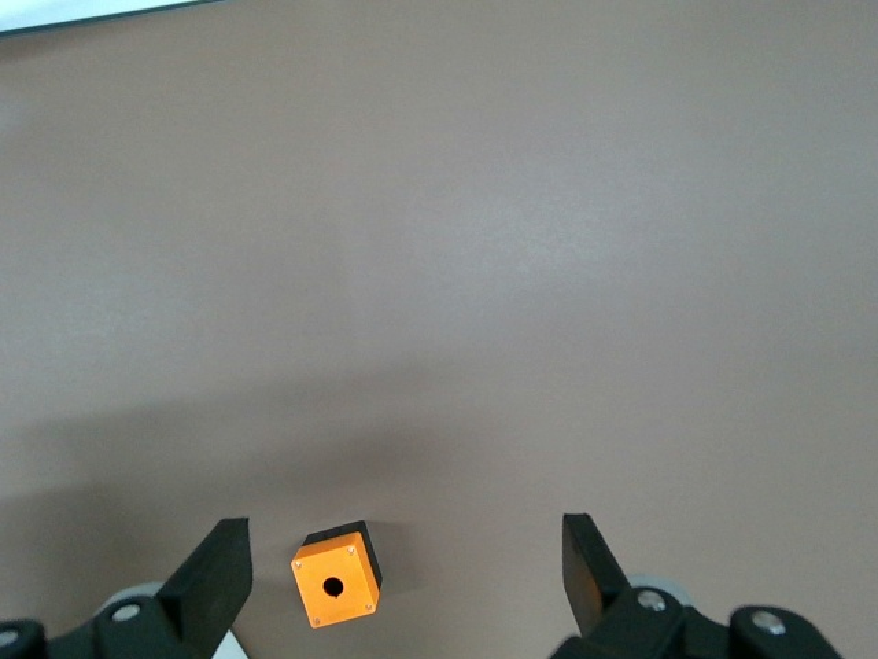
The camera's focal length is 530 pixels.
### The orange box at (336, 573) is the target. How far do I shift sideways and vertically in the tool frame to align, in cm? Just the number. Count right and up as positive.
[-9.6, -23.5]

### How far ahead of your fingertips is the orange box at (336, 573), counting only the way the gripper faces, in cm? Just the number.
36.2

